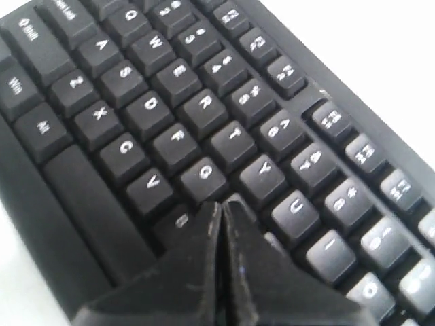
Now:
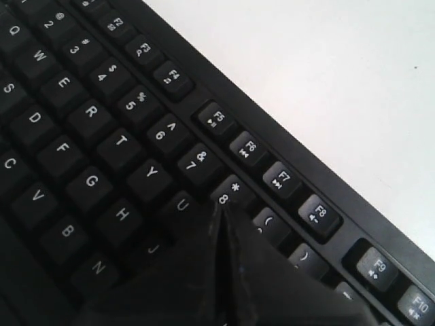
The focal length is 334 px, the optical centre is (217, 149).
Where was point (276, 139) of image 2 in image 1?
[393, 147]
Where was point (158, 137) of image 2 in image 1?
[270, 133]
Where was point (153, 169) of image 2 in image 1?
[266, 166]
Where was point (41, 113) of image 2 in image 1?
[156, 99]
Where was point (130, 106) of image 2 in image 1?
[243, 100]
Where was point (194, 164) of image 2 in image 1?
[307, 165]
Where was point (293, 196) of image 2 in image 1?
[413, 208]
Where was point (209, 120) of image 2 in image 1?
[324, 120]
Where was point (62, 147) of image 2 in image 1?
[177, 135]
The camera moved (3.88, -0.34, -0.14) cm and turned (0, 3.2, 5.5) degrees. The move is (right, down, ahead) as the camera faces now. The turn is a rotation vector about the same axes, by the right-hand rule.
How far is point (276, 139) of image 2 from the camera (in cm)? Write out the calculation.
Same point in image 1: (393, 147)
Lens distortion: small
Without the rotation = (393, 147) rotated by (0, -3.2, -5.5) degrees = (369, 132)
Shift in x = 369 − 276 = 93 px
Pixels from centre = 369 − 217 = 152 px
Depth = (focal length × move right − pixels from centre × move ahead) / shift = (334 × 3.88 − 152 × (-0.14)) / 93 = (1295.92 − (-21.28)) / 93 = 1317.2 / 93 = 14.2 cm
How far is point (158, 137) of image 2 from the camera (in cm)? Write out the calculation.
Same point in image 1: (270, 133)
Lens distortion: small
Without the rotation = (270, 133) rotated by (0, -3.2, -5.5) degrees = (249, 129)
Shift in x = 249 − 158 = 91 px
Pixels from centre = 249 − 217 = 32 px
Depth = (focal length × move right − pixels from centre × move ahead) / shift = (334 × 3.88 − 32 × (-0.14)) / 91 = (1295.92 − (-4.48)) / 91 = 1300.4 / 91 = 14.3 cm
